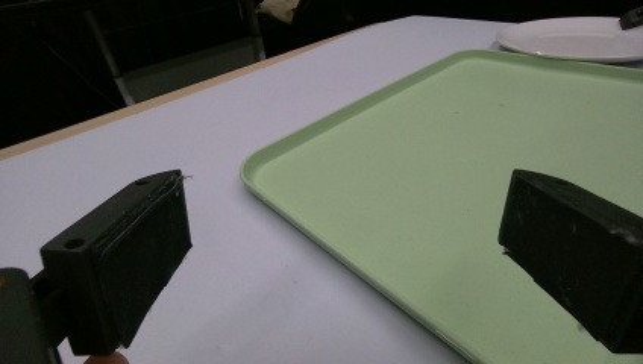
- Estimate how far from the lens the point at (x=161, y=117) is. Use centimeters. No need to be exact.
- 39 centimeters
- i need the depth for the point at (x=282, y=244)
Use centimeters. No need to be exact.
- 21 centimeters
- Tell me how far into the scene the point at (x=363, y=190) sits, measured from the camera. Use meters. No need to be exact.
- 0.25 meters
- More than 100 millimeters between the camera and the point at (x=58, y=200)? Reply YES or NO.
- YES
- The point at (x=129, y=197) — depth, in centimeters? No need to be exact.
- 8 centimeters
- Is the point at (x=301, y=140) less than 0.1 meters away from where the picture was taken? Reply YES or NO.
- NO
